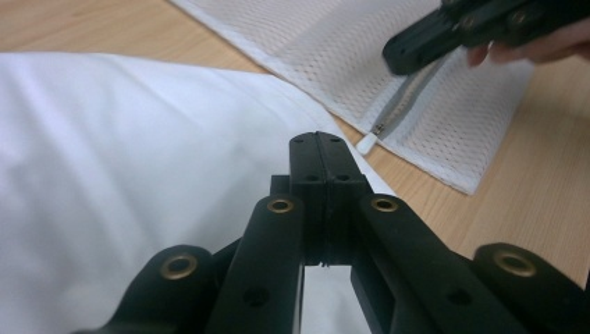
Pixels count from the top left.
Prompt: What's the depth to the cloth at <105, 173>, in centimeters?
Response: Somewhere near 18.5 cm.

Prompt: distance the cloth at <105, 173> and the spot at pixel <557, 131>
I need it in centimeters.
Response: It comes to 37.0 cm.

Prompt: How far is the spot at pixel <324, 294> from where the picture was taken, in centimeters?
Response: 17.3 cm or so.

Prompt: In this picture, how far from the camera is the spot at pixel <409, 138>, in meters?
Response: Maybe 0.239 m.

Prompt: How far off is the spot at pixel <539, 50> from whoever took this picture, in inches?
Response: Approximately 6.9 in.

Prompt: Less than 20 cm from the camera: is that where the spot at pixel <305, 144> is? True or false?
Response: true

